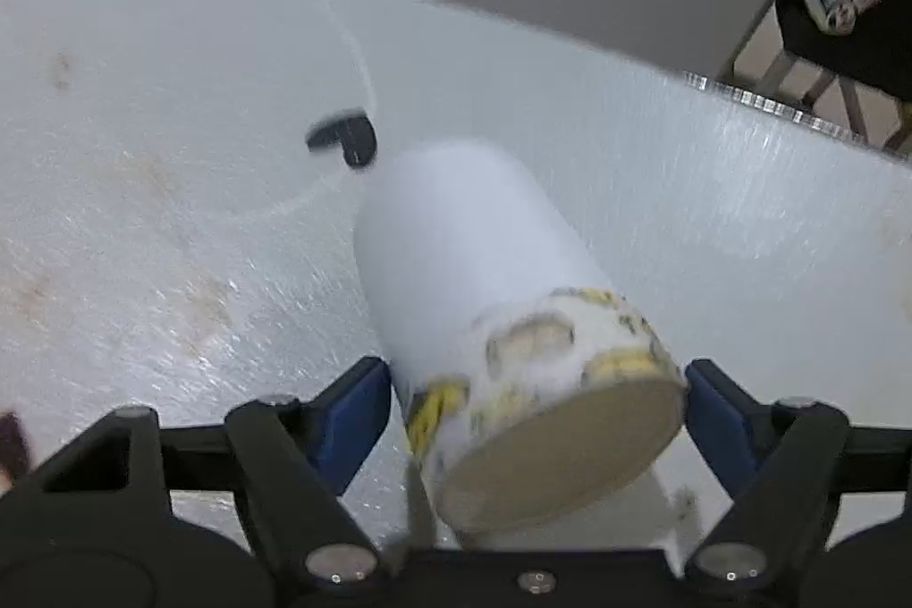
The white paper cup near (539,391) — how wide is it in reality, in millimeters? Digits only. 49
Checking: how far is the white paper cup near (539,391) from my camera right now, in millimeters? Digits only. 108
